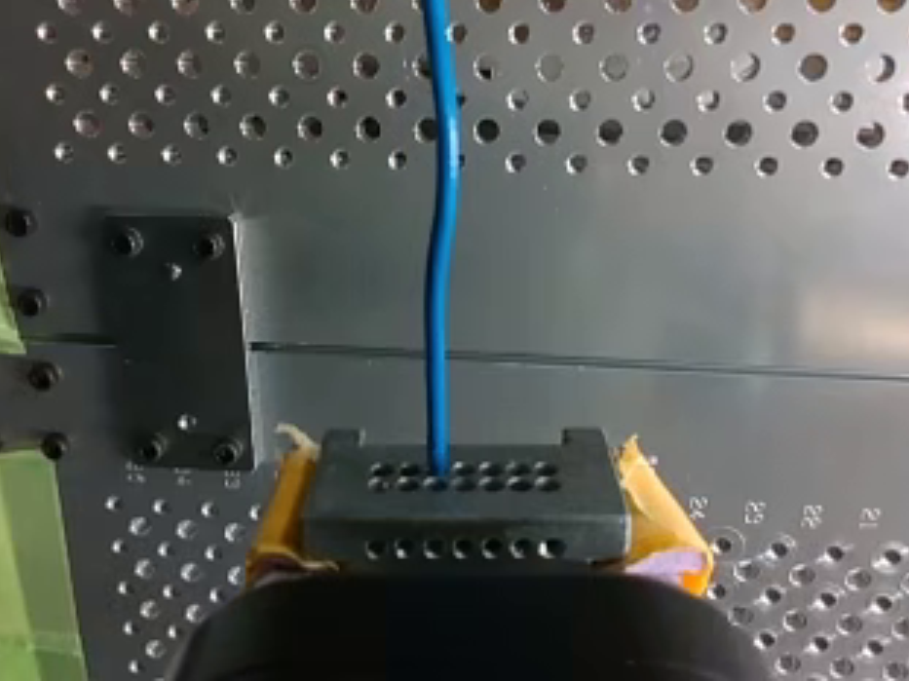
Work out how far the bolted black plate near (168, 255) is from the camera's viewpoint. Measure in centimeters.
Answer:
Around 32 cm
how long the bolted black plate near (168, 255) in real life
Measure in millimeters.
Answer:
Around 98 mm
